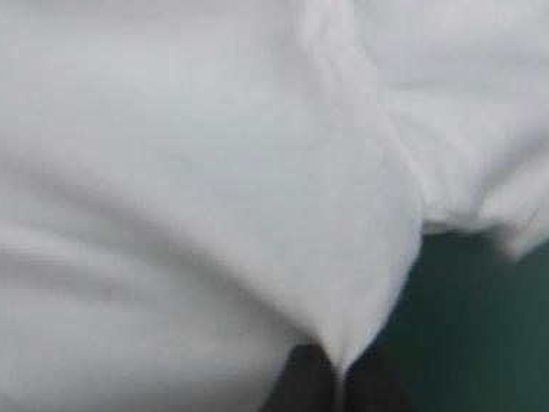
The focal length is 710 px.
Point <312, 357> and point <464, 288>: which of them is farther from the lens? Answer in a sentence.

Point <464, 288> sits farther back.

Distance of point <528, 385> relative to point <442, 378>? Answer in a sentence.

That's roughly 2.9 centimetres.

Need depth of point <528, 385> from the camera. Tell me briefly.

Roughly 24.0 centimetres from the viewpoint.

What distance is point <506, 247> from the camera at? Tell me briefly.

Close to 23.7 centimetres.

What's the z-distance of point <480, 386> from the camera? Tell me briefly.

24.3 centimetres.

